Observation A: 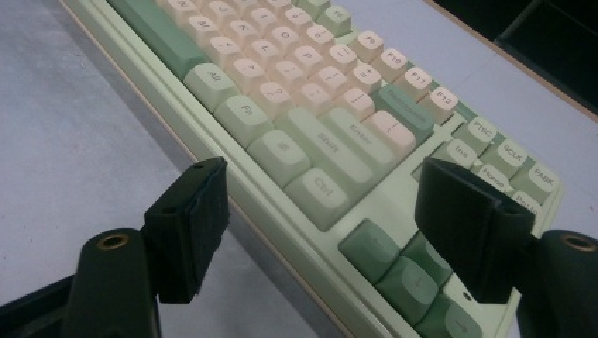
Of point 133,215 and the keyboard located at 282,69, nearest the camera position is point 133,215.
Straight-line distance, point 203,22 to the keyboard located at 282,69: 4.9 centimeters.
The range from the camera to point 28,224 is 10.6 centimeters.
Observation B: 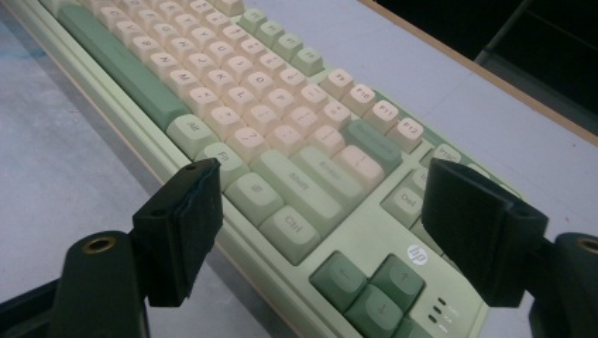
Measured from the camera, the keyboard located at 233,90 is 17.7 centimeters away.
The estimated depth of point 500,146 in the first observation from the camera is 16.3 centimeters.
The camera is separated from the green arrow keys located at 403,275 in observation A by 10.8 centimeters.
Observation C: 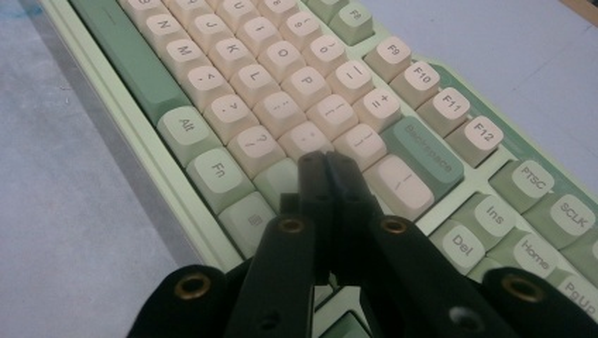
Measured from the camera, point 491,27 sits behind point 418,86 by 10.4 centimeters.
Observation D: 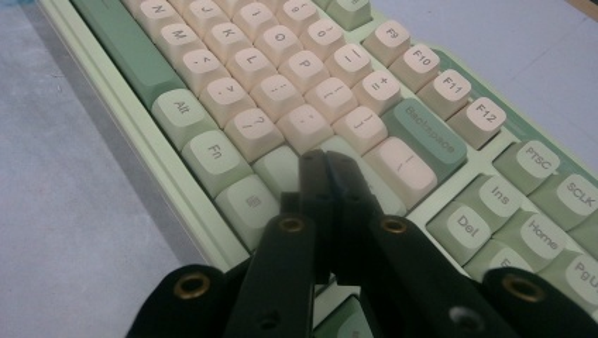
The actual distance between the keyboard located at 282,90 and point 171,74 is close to 4.6 centimeters.
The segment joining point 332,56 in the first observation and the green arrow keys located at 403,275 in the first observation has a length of 12.0 centimeters.
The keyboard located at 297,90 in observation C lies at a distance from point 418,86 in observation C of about 5.6 centimeters.
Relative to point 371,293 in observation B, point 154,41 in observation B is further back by 6.7 centimeters.
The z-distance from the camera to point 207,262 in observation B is 14.1 centimeters.
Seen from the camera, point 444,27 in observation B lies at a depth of 150.9 centimeters.
